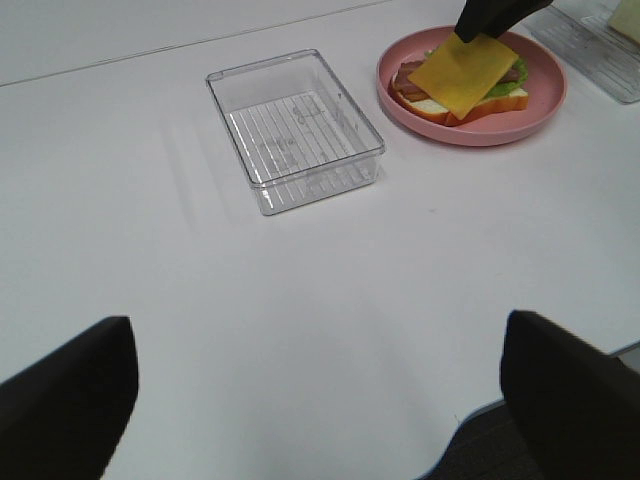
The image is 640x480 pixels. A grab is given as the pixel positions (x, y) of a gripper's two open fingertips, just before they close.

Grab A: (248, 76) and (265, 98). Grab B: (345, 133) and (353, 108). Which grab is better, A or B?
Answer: A

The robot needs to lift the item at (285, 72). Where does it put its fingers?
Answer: [[316, 107], [356, 97]]

